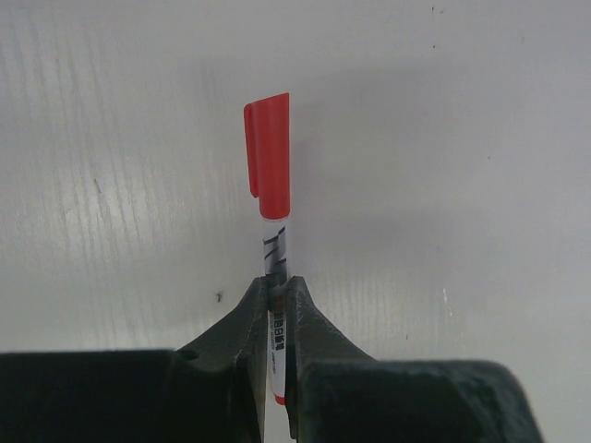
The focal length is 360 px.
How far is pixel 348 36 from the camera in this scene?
16.0cm

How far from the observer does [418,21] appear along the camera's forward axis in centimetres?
16.5

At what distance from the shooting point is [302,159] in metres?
0.163

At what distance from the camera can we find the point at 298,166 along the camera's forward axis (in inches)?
6.44

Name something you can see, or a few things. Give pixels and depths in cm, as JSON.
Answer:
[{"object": "thin white marker pen", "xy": [274, 251], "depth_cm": 13.1}, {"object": "red plastic cap", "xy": [269, 152], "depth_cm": 11.3}]

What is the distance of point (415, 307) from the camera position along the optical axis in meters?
0.186

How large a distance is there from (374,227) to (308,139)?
5.3 cm

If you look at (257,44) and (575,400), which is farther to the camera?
(575,400)

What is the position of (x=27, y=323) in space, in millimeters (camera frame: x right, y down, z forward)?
(-116, 42, 150)

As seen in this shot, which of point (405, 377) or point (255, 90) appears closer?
point (405, 377)

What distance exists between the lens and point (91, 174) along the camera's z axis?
0.483 ft

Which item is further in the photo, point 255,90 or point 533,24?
point 533,24

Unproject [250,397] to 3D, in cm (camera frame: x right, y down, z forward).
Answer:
(-1.2, 4.0, 8.3)

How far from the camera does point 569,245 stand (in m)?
0.200

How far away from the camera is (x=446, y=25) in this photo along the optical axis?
16.8 cm

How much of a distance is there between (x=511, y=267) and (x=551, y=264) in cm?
2.7

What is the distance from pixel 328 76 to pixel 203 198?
0.256 ft

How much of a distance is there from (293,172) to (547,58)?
0.143 meters
